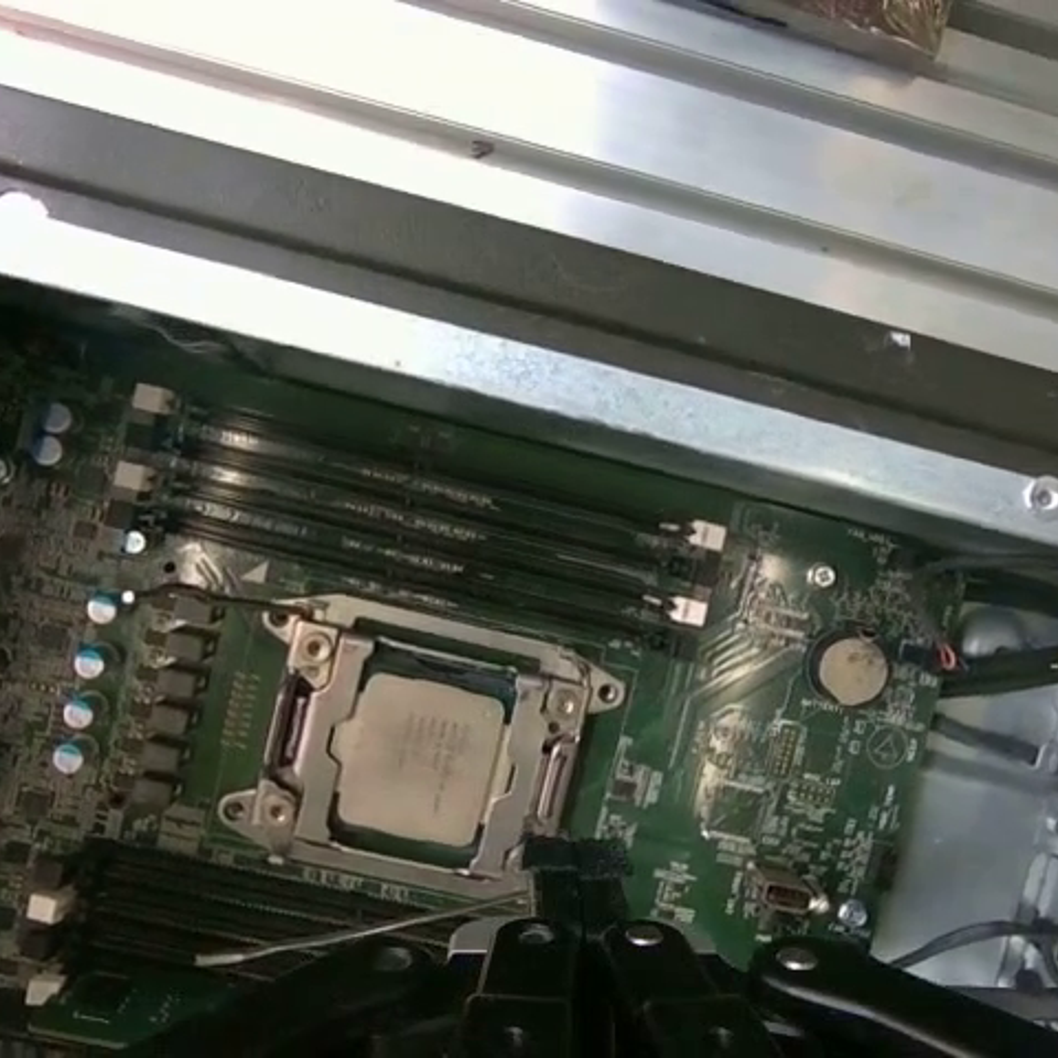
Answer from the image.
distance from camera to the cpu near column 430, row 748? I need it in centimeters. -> That's 24.0 centimeters.
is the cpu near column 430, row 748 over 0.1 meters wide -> no
